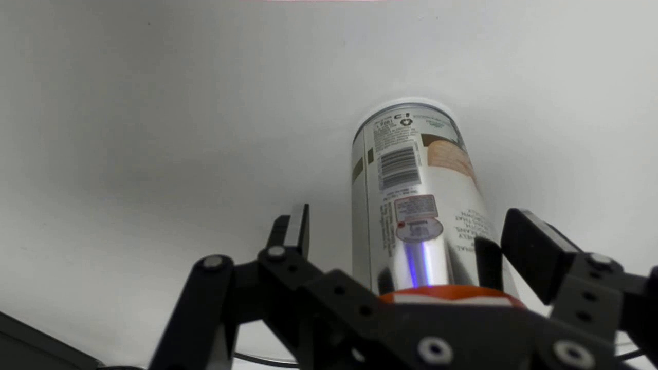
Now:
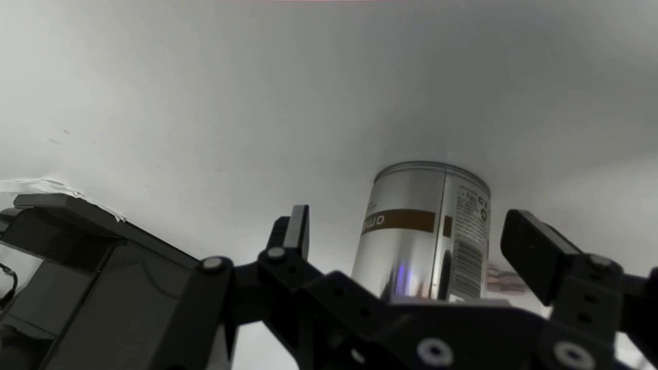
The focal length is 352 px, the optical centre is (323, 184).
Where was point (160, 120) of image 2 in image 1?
[62, 176]
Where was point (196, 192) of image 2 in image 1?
[83, 249]
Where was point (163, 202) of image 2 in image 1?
[40, 267]
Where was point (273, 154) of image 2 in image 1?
[166, 202]
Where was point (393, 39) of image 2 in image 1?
[251, 117]
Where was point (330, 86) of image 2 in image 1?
[212, 146]
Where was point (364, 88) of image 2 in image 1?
[235, 147]
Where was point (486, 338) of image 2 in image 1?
on the gripper
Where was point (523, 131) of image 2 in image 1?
[336, 174]
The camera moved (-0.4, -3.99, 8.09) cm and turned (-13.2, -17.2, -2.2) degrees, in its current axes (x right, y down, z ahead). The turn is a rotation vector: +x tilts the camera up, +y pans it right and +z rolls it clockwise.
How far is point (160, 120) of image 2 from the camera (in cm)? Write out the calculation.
Same point in image 1: (62, 176)
Lens distortion: small
Corrected for the turn = (62, 176) rotated by (13.2, 17.2, 2.2) degrees = (196, 93)
Parallax in x = 196 − 160 = 36 px
Pixels from centre = 196 − 323 = -127 px
Depth = (focal length × move right − pixels from centre × move ahead) ÷ parallax = (352 × (-0.4) − (-127) × 8.09) ÷ 36 = (-140.8 − (-1027.43)) ÷ 36 = 886.63 ÷ 36 = 24.6 cm
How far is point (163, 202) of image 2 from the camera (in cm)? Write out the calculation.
Same point in image 1: (40, 267)
Lens distortion: small
Corrected for the turn = (40, 267) rotated by (13.2, 17.2, 2.2) degrees = (187, 170)
Parallax in y = 170 − 202 = -32 px
Pixels from centre = 170 − 184 = -14 px
Depth = (focal length × move down − pixels from centre × move ahead) ÷ parallax = (352 × (-3.99) − (-14) × 8.09) ÷ (-32) = (-1404.48 − (-113.26)) ÷ (-32) = -1291.22 ÷ (-32) = 40.4 cm
